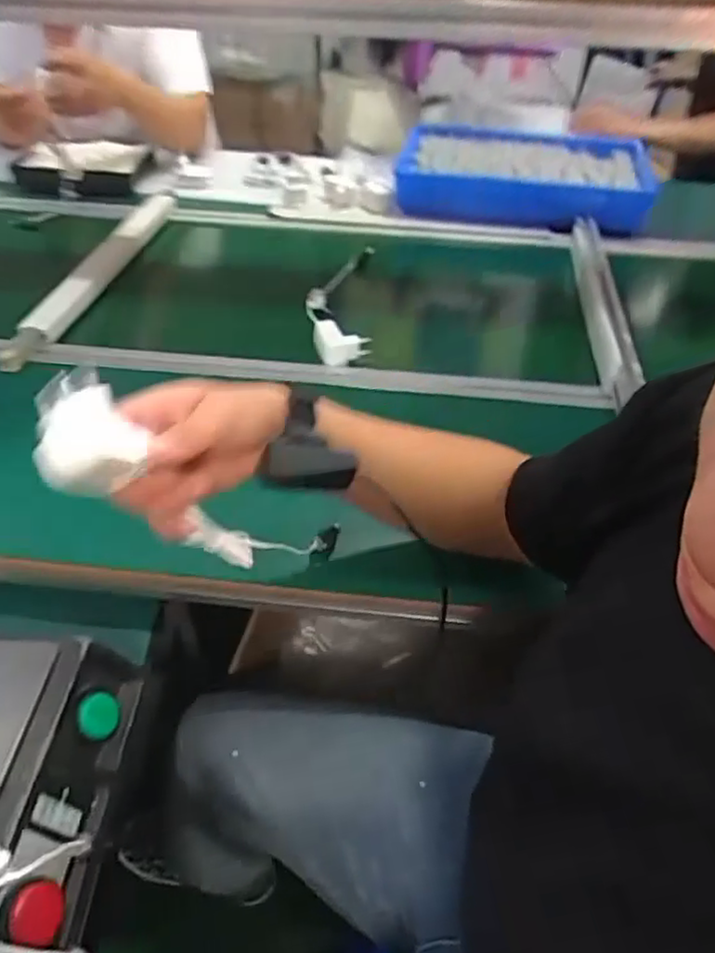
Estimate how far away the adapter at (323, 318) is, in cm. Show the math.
Edge pixels: (353, 256), (347, 366)
Physical size ≈ 15.5 cm
Size in pixels = √((353 − 347)² + (366 − 256)²) = 110 px
Focal length ≈ 670 px
Distance = focal length × physical size / size in pixels = 670 × 15.5 / 110 = 94.4 cm
